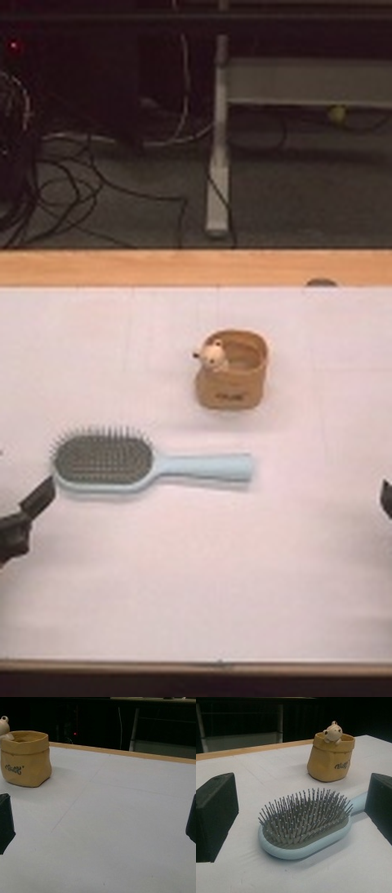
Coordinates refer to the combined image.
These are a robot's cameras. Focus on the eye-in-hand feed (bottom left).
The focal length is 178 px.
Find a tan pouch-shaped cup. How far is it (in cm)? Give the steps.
Position in the image: (25, 758)
Edges: (0, 760), (49, 758)
Size in the image = sqrt((49 - 0)**2 + (760 - 758)**2) = 49 px
Actual size ~ 7.8 cm
Distance from the camera = focal length * actual size / size in the image = 178 * 7.8 / 49 = 28.3 cm
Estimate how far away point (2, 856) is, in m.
0.18
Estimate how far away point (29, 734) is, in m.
0.31
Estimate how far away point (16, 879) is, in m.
0.16
